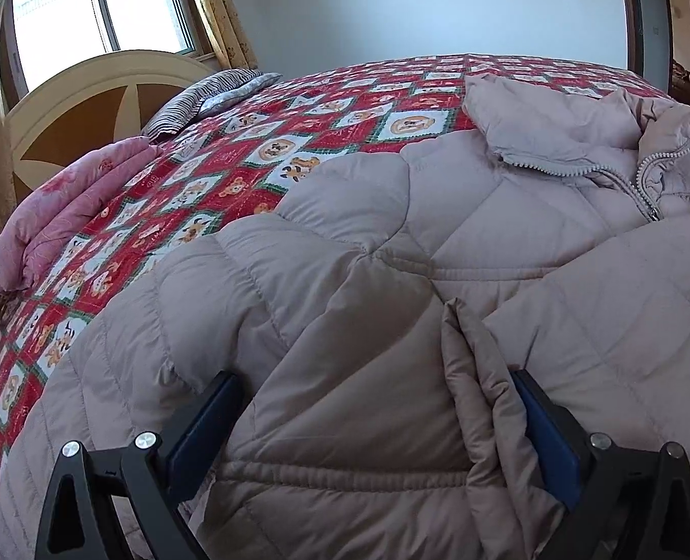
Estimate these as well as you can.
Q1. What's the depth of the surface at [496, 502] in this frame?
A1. 6.0 centimeters

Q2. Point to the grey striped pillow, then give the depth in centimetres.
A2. [209, 91], 99.7 centimeters

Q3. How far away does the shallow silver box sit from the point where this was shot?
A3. I don't see a shallow silver box.

